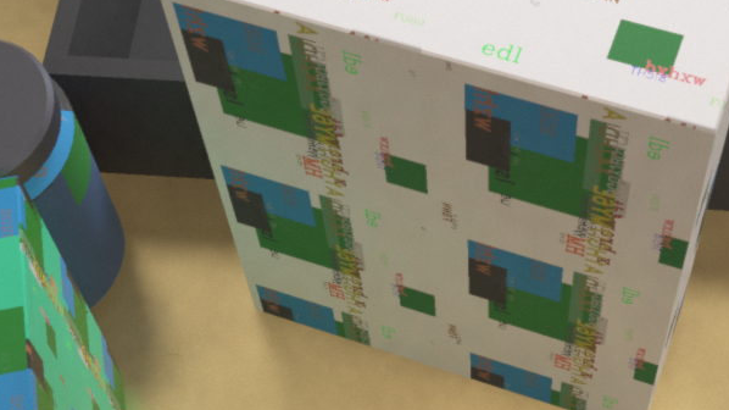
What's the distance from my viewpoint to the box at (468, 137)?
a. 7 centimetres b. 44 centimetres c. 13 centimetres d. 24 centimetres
b
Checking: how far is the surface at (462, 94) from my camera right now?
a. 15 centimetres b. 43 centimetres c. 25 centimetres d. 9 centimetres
b
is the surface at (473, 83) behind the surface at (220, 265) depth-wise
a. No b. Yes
a
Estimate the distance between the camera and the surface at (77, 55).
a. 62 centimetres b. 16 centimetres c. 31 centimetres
a
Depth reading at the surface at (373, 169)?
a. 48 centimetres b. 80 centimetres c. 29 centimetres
a
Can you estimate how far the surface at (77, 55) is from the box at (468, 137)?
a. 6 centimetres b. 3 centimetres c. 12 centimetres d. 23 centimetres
d
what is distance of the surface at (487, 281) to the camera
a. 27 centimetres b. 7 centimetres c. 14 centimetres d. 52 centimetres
d
